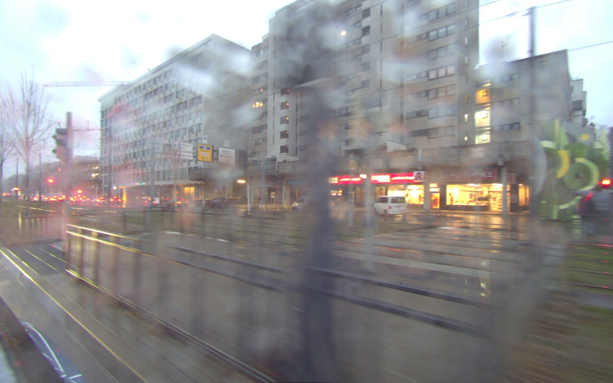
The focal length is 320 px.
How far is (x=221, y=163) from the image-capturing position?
37444mm

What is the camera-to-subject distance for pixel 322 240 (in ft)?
35.6

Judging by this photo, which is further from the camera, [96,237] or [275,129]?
[275,129]

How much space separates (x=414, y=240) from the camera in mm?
10743

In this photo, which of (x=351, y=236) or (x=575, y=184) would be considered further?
(x=575, y=184)

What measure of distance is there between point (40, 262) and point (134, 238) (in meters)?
4.03

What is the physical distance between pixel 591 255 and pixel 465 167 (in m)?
31.4

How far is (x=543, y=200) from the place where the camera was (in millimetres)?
26768

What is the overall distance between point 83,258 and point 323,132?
53.0 metres

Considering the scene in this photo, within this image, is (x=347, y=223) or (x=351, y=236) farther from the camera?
(x=347, y=223)

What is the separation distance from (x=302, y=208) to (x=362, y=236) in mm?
23913

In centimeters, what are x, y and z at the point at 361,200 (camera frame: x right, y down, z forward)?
(866, 137, 4590)

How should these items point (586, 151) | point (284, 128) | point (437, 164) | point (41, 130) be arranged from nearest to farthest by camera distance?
point (41, 130)
point (586, 151)
point (437, 164)
point (284, 128)

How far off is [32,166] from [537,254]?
19776mm

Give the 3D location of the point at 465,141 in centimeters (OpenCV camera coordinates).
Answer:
(2361, -682, 4589)

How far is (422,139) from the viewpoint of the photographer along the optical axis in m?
46.1

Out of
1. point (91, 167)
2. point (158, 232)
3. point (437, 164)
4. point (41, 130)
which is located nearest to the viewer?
point (158, 232)

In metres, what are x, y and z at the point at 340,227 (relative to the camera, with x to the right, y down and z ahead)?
(1.95, 1.79, 15.87)

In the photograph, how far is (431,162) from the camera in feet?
107

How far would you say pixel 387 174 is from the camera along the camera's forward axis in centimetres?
4306

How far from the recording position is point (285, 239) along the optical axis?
11.2m

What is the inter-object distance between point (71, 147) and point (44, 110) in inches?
369

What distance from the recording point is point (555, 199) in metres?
26.2
